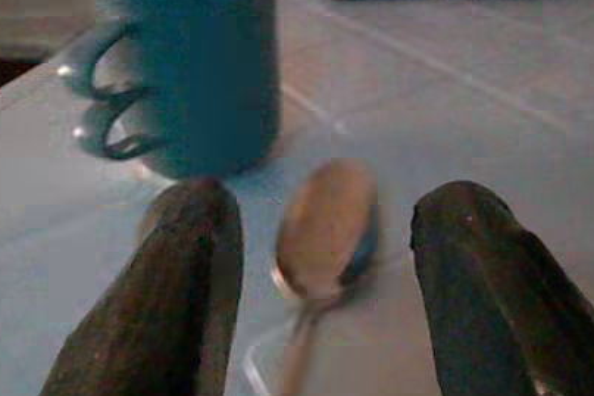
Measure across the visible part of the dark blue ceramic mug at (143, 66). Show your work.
True size ≈ 8.9 cm
Edge pixels: (58, 66), (278, 66)
Apparent size = 278 - 58 = 220 px
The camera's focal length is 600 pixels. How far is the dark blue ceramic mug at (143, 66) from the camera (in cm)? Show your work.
Depth = focal length · true size / apparent size = 600 · 8.9 / 220 = 24.3 cm
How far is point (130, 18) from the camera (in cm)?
22.0
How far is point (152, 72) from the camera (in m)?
0.231
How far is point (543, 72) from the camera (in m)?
0.368
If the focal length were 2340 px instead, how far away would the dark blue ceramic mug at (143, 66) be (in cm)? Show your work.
Depth = focal length · true size / apparent size = 2340 · 8.9 / 220 = 94.7 cm
